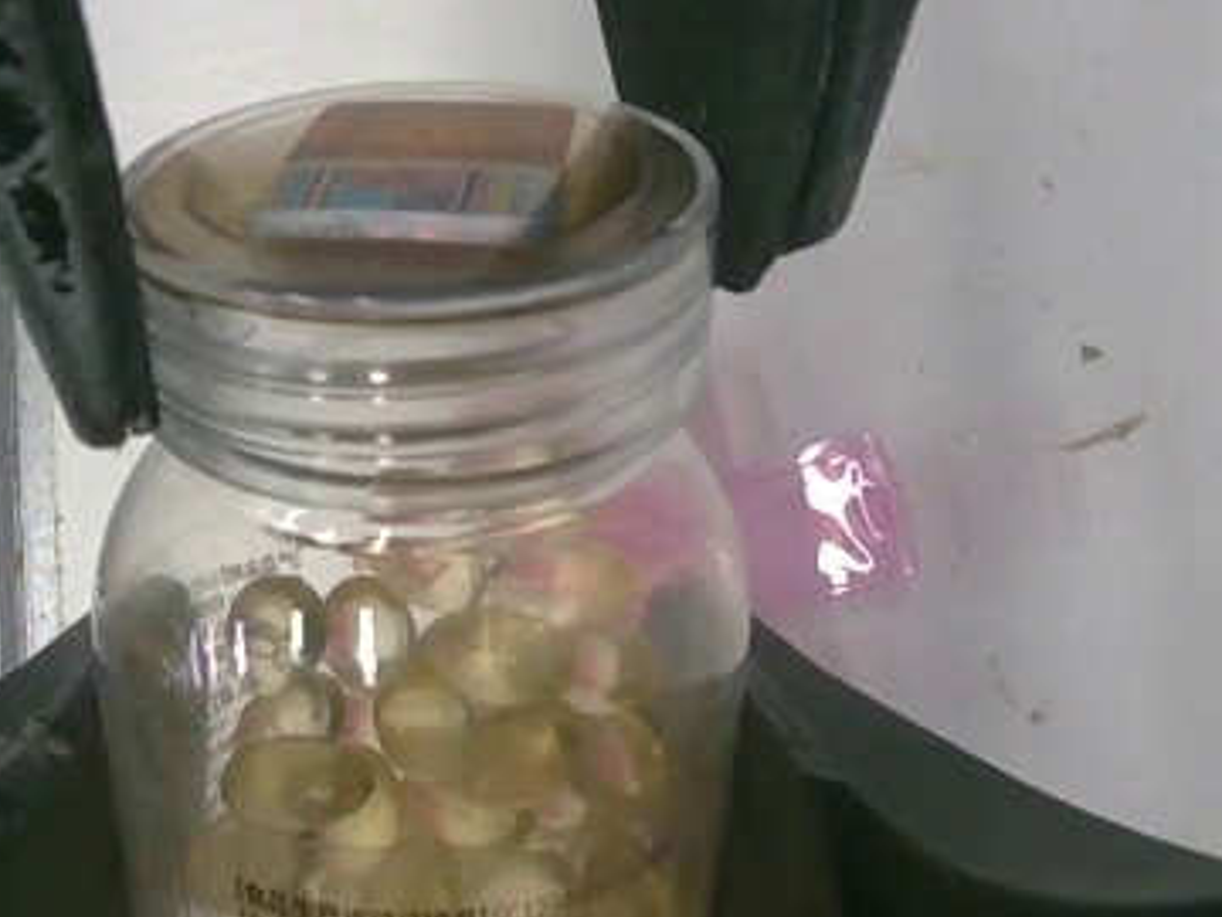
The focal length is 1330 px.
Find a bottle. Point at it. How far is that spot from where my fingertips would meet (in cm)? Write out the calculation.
Where the fingertips would meet: at (427, 594), depth ≈ 14.9 cm
Bottle: at (422, 616), depth ≈ 8.2 cm
Forward = object depth − fingertip depth = 8.2 − 14.9 = -6.7 cm
Right of the fingertips ≈ 0.0 cm
Down from the fingertips ≈ -0.7 cm
Distance = √(forward² + right² + down²) = √((-6.7)² + 0.0² + (-0.7)²) = 6.7 cm
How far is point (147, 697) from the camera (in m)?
0.091
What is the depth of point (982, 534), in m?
0.263
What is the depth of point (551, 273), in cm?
7.3
